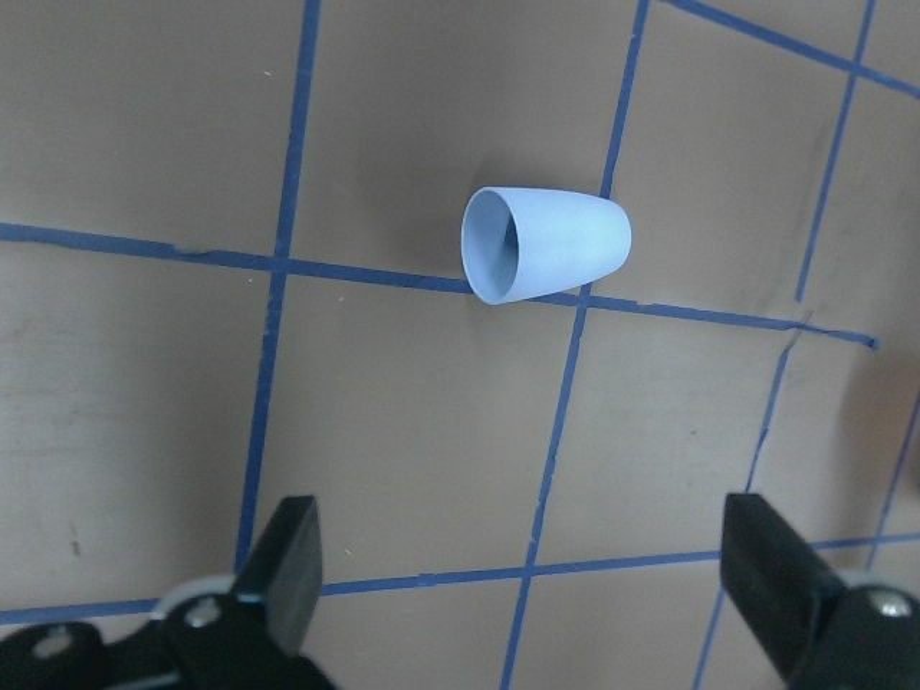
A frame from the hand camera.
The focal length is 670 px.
est. length of the cup at (532, 243): 5 inches.
